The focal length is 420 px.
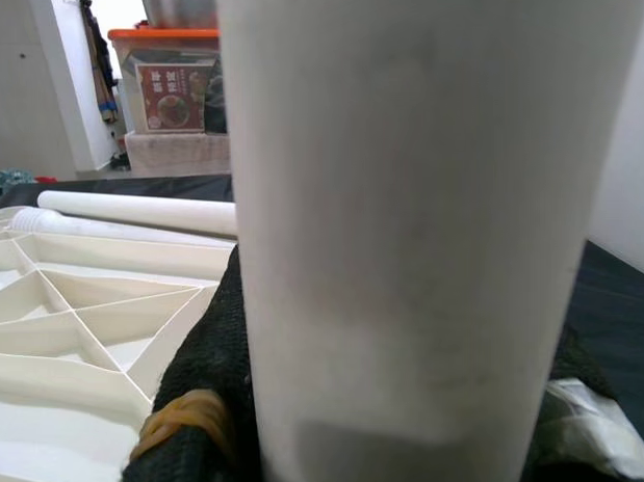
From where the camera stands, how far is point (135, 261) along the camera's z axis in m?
0.404

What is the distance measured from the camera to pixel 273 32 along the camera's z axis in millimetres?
49

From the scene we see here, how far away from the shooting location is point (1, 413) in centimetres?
25.6

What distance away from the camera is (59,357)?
0.302 meters

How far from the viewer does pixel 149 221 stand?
45.3cm

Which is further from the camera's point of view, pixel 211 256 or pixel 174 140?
pixel 174 140

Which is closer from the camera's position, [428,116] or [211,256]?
[428,116]

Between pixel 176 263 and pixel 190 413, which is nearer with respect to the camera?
pixel 190 413

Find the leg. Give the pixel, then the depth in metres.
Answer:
(405,220), 0.050 metres

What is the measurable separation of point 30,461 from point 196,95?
1101 mm

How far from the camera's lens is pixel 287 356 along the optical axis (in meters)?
0.062

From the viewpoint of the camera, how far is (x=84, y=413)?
253mm

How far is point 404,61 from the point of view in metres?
0.045

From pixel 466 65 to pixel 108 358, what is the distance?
298 millimetres

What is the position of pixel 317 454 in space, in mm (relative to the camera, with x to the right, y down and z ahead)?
(-1, 33, 65)

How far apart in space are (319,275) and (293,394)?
0.020 meters

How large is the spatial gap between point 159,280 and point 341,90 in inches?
14.49

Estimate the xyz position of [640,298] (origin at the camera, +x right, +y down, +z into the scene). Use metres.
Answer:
(0.289, 0.052, 0.381)
